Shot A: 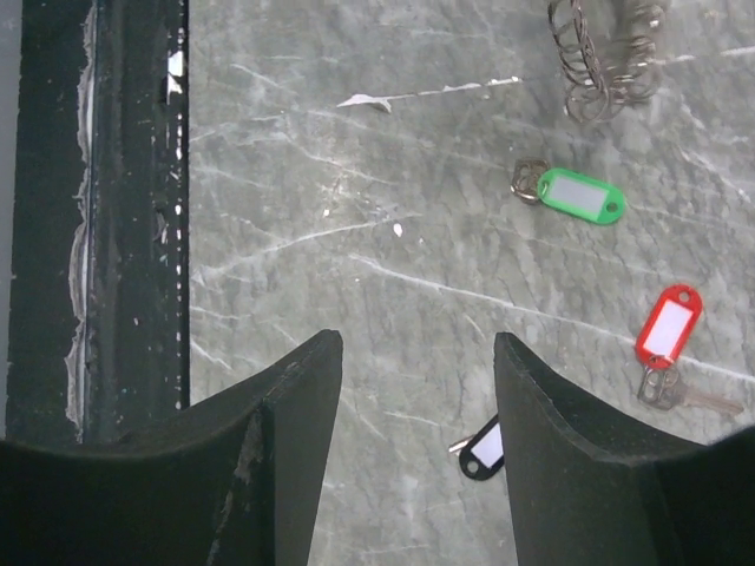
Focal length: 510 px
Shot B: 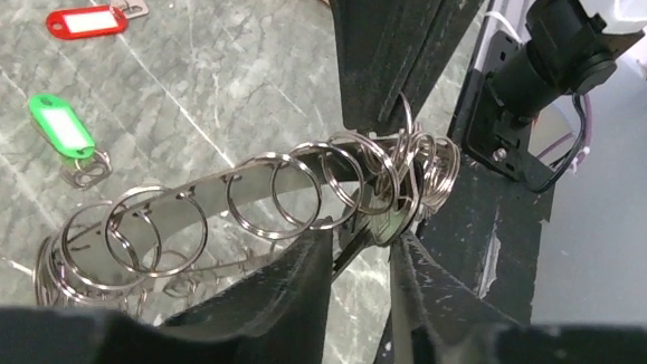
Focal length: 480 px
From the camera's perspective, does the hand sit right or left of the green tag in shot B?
Right.

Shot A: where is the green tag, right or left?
Right.

